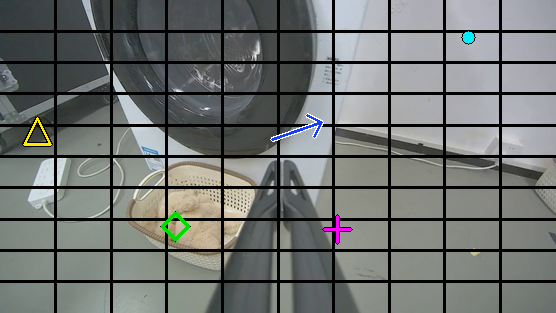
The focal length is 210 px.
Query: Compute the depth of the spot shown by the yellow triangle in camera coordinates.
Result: 102.6 centimetres
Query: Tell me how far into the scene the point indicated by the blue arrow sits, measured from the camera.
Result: 43.7 centimetres
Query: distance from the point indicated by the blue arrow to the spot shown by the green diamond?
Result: 45.4 centimetres
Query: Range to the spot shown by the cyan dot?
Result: 67.9 centimetres
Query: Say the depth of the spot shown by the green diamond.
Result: 55.8 centimetres
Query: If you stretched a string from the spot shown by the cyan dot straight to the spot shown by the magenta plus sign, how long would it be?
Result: 76.8 centimetres
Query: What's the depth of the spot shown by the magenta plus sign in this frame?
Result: 66.9 centimetres
